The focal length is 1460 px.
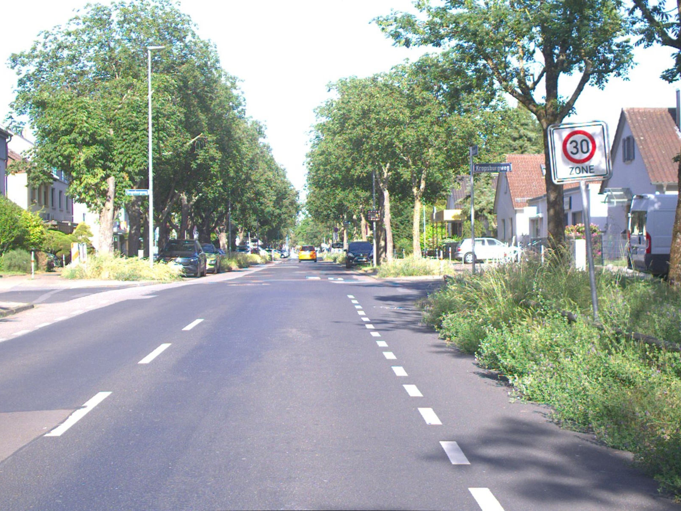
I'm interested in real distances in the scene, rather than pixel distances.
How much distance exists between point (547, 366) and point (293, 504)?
6761 mm

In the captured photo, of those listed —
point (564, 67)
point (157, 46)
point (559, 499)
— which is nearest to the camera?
point (559, 499)

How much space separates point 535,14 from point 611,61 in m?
2.11

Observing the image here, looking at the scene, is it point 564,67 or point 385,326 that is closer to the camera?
point 385,326

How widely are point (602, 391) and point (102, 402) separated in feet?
15.0

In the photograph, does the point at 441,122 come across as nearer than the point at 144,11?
Yes

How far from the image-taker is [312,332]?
22338 mm

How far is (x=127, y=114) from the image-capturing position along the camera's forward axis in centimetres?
5629

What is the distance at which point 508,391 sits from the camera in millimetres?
14607

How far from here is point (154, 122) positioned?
55598 millimetres

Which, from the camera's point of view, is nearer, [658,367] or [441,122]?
[658,367]

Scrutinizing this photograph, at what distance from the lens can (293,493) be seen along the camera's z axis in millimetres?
8601

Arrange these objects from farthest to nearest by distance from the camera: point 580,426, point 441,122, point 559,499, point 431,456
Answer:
point 441,122
point 580,426
point 431,456
point 559,499

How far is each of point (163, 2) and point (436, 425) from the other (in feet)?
170

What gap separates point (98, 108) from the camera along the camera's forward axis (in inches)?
2143

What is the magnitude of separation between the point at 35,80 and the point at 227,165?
10944mm

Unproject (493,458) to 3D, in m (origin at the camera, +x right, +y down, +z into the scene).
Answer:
(1.06, 1.39, 10.10)

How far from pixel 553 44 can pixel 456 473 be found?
2270 centimetres

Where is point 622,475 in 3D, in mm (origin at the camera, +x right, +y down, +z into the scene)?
(1863, 1442, 9649)

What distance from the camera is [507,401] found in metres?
13.8

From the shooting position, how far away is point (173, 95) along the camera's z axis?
56317 mm

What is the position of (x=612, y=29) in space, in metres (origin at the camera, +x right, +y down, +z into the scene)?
(5.54, -4.57, 29.73)

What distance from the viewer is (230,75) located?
66.2 metres
